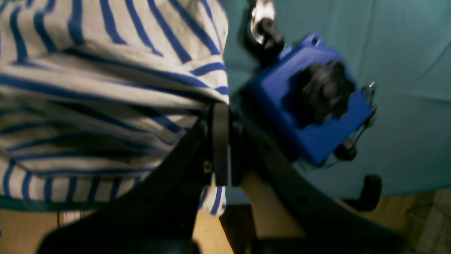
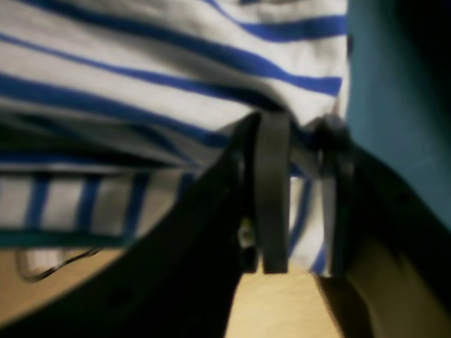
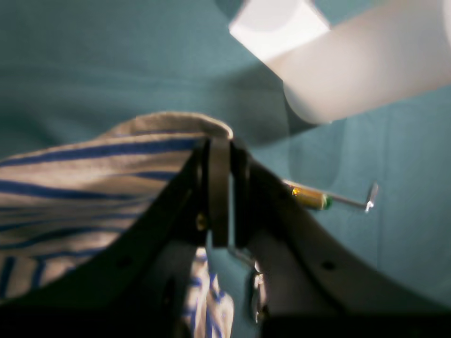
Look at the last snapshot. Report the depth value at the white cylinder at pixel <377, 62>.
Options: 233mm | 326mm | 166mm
166mm
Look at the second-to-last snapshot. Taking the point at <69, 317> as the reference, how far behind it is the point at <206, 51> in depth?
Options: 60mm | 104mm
60mm
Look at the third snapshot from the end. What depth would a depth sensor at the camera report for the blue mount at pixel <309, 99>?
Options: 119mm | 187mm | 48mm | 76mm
187mm
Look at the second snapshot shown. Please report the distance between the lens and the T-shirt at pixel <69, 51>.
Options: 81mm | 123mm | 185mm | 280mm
123mm
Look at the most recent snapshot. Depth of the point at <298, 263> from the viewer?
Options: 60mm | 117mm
60mm
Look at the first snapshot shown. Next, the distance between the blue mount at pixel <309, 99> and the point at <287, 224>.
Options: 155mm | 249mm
155mm
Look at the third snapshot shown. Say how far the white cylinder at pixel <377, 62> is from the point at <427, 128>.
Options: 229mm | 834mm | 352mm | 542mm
229mm
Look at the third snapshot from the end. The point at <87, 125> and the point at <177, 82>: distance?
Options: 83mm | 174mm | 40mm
83mm
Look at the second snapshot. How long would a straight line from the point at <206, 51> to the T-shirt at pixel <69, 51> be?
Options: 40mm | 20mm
40mm
